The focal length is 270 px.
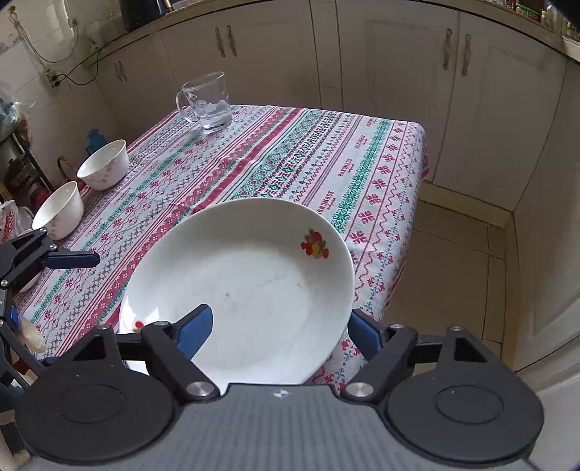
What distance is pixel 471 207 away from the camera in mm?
887

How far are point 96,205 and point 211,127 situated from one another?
0.831ft

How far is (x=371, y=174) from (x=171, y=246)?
241 millimetres

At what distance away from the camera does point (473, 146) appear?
716 millimetres

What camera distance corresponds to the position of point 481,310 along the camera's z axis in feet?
2.316

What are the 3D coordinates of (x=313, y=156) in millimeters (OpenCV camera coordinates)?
(44, -129, 354)

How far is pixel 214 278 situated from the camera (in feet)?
0.717

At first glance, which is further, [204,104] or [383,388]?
[204,104]

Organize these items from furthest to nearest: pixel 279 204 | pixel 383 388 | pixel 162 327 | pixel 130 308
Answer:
1. pixel 279 204
2. pixel 130 308
3. pixel 162 327
4. pixel 383 388

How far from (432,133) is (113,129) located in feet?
6.591

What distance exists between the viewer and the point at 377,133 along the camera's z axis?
0.369 m

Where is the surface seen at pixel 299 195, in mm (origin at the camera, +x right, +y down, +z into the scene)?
(21, -63, 308)

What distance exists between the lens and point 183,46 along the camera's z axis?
2.984ft

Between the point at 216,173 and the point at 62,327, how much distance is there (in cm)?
29.9

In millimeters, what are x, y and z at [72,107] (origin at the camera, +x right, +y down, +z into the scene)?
(-1405, -964, 1225)

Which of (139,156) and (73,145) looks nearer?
(139,156)

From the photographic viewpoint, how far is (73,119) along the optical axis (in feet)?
4.167

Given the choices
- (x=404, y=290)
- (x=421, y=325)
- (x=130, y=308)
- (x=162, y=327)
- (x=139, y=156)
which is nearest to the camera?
(x=162, y=327)

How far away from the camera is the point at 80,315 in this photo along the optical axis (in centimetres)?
25.1

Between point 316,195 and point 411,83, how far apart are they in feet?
2.364

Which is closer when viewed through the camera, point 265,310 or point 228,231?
point 265,310

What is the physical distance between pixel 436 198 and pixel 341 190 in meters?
0.879

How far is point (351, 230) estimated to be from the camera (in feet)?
0.860
